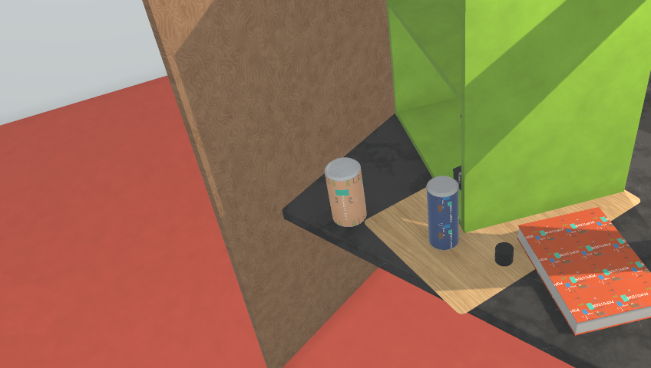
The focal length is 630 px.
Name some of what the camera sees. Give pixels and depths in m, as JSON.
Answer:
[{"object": "cap", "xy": [503, 254], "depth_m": 1.055}, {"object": "can", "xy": [443, 212], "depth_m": 1.055}]

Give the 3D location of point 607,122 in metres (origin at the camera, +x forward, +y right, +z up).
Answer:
(1.053, 0.470, 0.103)

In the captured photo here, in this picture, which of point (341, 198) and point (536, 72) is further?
point (341, 198)

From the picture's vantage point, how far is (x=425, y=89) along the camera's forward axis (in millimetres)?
1419

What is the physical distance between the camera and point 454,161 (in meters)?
1.279

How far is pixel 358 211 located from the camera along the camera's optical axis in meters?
1.174

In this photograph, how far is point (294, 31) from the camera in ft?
4.713

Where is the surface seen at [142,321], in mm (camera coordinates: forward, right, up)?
(2109, -610, -459)

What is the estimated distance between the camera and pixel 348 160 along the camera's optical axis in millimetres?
1153

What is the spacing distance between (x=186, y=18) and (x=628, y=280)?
0.892m

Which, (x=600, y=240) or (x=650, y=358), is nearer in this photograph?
(x=650, y=358)

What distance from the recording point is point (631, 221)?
1.110m

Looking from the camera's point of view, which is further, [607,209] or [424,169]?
[424,169]

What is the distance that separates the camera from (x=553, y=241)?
105.6 cm

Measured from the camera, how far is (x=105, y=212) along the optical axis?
2.578m

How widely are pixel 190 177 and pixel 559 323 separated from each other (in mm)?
1964

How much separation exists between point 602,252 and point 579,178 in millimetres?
155

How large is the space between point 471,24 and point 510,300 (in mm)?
441
